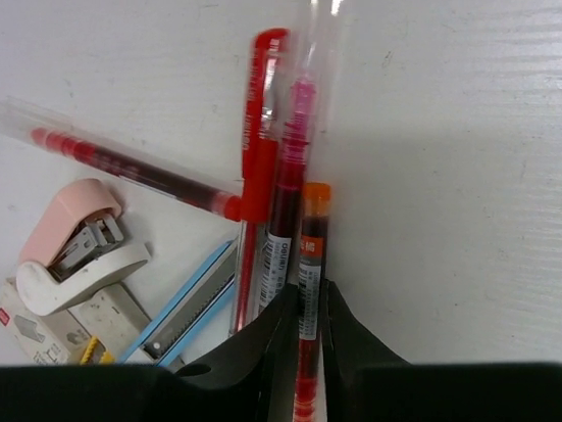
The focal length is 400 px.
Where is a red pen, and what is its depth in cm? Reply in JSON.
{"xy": [258, 143], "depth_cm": 13.8}
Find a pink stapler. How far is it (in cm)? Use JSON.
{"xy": [72, 255], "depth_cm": 17.3}
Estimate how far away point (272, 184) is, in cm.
14.4
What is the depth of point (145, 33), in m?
0.156
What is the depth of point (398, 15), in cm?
12.1
